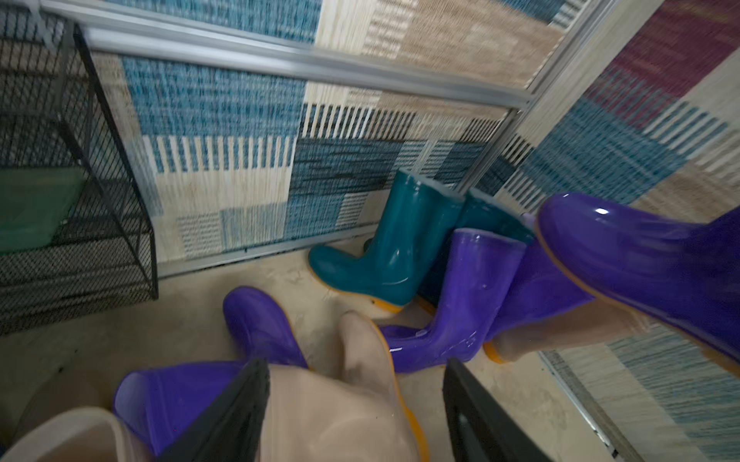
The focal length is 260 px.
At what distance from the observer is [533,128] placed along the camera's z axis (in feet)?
2.12

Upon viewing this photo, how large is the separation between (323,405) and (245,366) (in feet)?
0.89

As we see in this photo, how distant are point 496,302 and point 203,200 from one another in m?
0.56

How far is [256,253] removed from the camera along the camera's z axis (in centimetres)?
57.8

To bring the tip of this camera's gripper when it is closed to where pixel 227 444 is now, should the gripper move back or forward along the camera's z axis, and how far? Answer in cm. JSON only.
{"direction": "back", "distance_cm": 3.5}

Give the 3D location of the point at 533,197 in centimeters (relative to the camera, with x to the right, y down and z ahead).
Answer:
(45.8, -6.6, 67.1)

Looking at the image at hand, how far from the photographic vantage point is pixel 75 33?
0.23 m

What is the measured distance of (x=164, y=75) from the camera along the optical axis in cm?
30.5

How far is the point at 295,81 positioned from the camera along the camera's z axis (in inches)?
14.86

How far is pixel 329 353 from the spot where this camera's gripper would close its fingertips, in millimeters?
431

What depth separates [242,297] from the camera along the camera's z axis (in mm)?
441

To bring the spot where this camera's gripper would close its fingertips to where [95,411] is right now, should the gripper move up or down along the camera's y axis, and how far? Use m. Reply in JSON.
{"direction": "down", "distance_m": 0.056}

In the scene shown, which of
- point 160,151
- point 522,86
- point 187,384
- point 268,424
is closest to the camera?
point 187,384

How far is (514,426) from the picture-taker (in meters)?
0.07

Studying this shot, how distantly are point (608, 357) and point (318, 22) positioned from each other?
856 millimetres

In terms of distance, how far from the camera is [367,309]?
566 millimetres

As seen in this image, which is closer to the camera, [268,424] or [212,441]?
[212,441]

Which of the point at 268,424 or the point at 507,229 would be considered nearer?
the point at 268,424

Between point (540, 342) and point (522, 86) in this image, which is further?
point (522, 86)

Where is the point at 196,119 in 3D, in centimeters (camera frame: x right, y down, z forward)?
(-22.2, -13.5, 35.7)

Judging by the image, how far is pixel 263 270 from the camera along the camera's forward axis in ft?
1.80

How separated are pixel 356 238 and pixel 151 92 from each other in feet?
1.62

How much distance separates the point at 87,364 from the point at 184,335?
0.12m

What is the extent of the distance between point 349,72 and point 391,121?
0.532 ft

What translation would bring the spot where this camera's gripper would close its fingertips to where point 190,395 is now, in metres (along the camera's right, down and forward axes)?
(-0.139, 0.084, 0.121)

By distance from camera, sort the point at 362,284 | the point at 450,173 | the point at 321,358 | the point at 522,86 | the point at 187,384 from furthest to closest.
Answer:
the point at 450,173, the point at 522,86, the point at 362,284, the point at 321,358, the point at 187,384

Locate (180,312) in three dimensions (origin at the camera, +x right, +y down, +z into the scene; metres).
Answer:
(-0.310, 0.144, 0.454)
